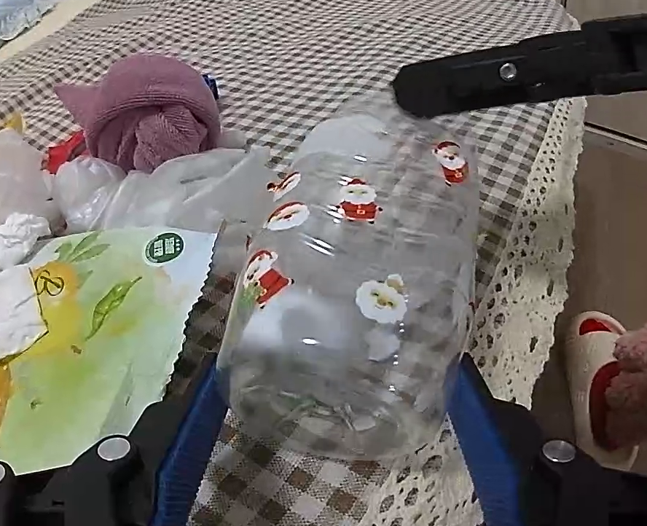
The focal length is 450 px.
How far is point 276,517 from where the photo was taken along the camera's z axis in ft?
0.355

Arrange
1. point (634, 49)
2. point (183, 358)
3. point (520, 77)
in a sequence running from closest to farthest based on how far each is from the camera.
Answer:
point (634, 49) → point (520, 77) → point (183, 358)

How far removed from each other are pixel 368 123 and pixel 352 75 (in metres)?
0.207

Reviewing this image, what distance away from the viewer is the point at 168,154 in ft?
0.676

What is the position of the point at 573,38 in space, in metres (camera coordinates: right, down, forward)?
(0.068, -0.060, 0.097)

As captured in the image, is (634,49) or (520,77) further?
(520,77)

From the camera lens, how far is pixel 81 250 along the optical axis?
6.56 inches

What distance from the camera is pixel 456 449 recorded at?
126mm

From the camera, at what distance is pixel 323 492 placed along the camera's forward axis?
0.373ft

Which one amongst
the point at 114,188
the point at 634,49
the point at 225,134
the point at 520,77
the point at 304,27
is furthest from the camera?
the point at 304,27

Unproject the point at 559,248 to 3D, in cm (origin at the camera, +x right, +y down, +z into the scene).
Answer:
(11.3, -0.6, 19.4)

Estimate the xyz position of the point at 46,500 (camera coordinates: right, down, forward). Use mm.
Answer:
(-52, 45, 64)

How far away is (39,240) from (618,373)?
0.642 meters

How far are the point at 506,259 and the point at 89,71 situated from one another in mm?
455

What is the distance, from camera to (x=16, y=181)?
0.179 metres

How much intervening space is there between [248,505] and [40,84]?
492 mm

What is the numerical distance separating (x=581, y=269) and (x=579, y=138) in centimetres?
57.2

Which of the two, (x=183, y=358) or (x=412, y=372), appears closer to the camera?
(x=412, y=372)

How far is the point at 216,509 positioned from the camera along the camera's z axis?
0.356ft

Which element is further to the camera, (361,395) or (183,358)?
(183,358)

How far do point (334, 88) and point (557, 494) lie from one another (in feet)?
0.963

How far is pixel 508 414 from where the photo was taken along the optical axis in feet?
0.283

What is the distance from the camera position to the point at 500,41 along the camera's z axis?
0.353 metres
